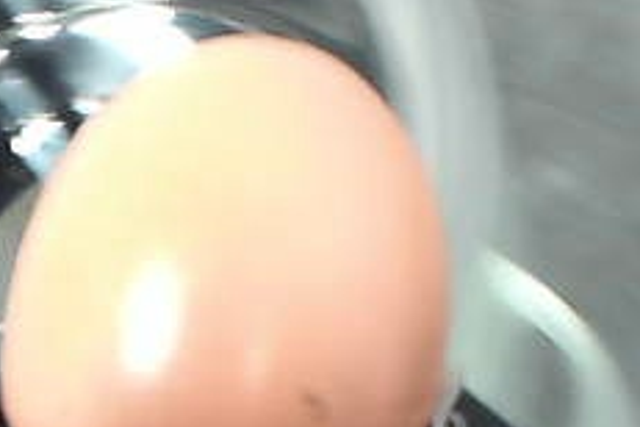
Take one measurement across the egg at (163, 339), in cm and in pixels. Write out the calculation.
Real size ~ 4.0 cm
Edge pixels: (4, 339), (444, 339)
Apparent size = 444 - 4 = 440 px
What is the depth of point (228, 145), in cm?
11.2
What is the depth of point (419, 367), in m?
0.111
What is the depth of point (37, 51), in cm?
39.5
